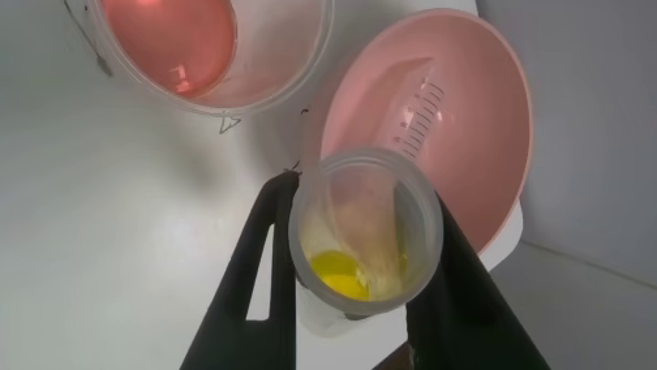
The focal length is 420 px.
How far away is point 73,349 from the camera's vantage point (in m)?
0.23

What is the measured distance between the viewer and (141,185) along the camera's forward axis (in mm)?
229

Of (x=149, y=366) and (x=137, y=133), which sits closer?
(x=137, y=133)

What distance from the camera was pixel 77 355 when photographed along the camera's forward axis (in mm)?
227

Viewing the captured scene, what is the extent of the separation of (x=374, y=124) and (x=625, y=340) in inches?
12.56

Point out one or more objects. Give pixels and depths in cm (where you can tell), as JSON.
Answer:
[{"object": "tube", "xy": [363, 236]}, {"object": "bowl", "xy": [445, 112], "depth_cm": 29.1}]

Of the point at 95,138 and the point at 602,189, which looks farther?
the point at 602,189

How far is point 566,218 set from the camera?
1.198 feet

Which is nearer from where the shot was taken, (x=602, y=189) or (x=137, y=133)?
(x=137, y=133)

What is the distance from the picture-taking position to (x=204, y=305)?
260 mm

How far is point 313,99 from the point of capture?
10.49 inches

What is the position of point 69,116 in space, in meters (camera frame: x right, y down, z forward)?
(-0.129, -0.034, 0.207)

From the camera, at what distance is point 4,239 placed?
0.659ft

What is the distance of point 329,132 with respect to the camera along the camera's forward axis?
19.6 cm

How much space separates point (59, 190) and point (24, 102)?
0.148ft

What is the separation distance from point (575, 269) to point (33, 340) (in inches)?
16.57

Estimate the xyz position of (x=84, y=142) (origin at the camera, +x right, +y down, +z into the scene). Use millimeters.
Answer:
(-125, -22, 212)
